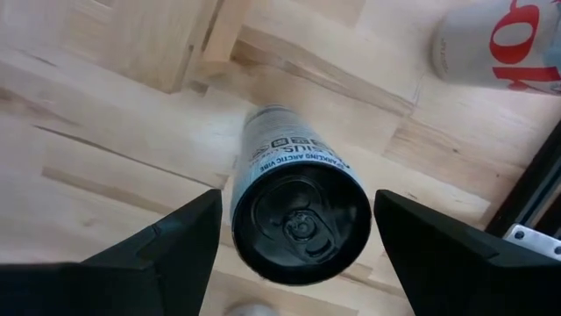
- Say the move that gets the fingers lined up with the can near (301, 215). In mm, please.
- 2mm to the left / 4mm down
